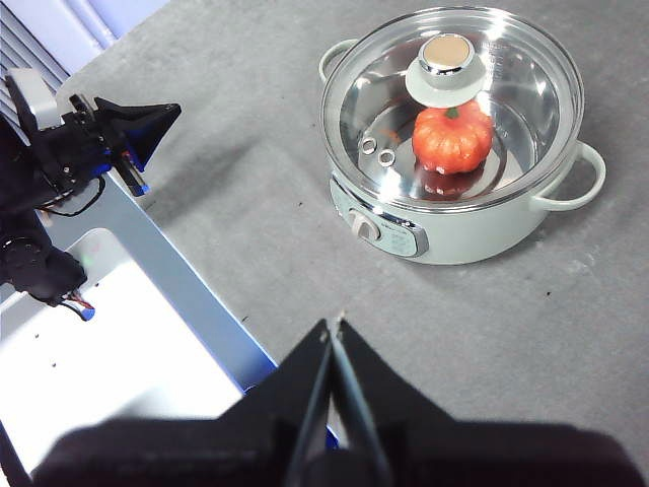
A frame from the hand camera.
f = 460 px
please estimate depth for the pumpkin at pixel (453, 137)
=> 17.9 in
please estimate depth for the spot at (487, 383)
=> 17.7 in
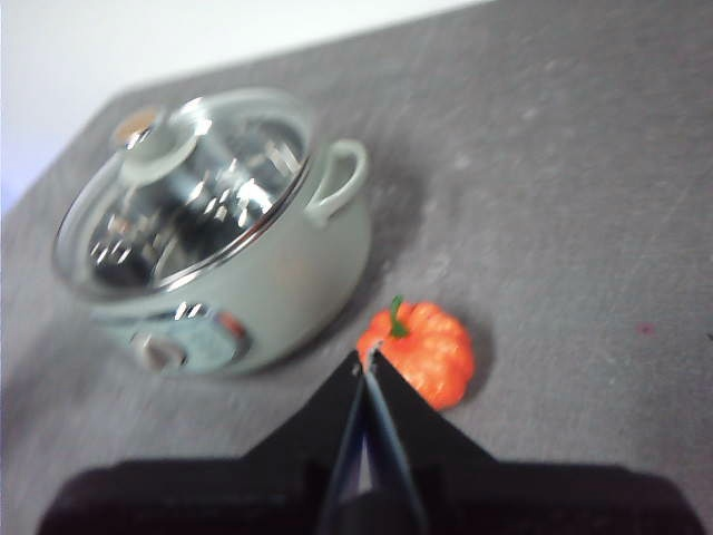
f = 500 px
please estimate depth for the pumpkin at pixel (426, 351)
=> 13.0 in
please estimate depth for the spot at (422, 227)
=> 18.6 in
